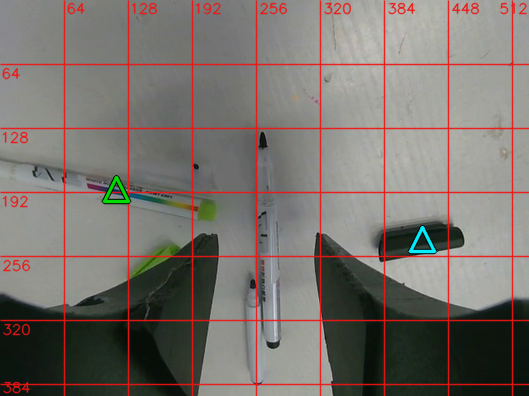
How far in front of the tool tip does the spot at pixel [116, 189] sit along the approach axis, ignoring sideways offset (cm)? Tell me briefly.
About 2.5 cm along the axis.
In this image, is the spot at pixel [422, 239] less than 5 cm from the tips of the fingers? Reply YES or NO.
NO.
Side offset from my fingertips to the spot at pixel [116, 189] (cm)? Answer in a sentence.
My estimate is 7.5 cm to the left.
